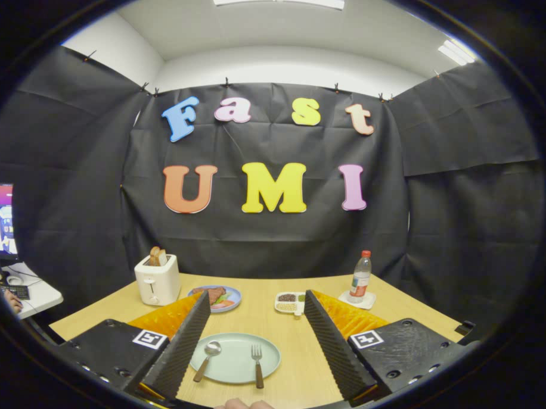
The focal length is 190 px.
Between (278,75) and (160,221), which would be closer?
(160,221)

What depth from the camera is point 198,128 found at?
1.015 metres

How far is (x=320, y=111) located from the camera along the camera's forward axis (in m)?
1.065

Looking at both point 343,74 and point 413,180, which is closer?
point 413,180

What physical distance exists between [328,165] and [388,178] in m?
0.402

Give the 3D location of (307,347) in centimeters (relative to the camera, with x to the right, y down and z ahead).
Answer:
(9.6, 41.7, 34.4)

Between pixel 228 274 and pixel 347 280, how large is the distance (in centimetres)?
63.9

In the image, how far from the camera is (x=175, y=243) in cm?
95.8

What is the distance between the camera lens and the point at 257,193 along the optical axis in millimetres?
1046

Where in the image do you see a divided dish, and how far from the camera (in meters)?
(289, 302), 0.600 meters

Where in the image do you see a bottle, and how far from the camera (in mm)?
(360, 277), 577 mm

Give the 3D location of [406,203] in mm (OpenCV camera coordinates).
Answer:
(843, -14, 991)

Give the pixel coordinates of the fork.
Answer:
[257, 365]

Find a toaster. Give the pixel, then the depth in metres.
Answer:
(157, 280), 0.462 metres

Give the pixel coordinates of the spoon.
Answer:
[207,359]

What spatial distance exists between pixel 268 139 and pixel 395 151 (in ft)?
2.674

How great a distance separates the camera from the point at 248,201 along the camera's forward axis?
1040 millimetres

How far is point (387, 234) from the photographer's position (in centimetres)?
102.0

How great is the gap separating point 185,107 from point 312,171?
0.941 m

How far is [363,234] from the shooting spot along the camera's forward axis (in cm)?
105.3

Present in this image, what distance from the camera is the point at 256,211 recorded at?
3.418ft

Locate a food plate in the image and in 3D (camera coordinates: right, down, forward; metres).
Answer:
[219,298], at (-0.192, 0.396, 0.605)

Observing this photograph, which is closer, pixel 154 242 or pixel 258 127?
pixel 154 242
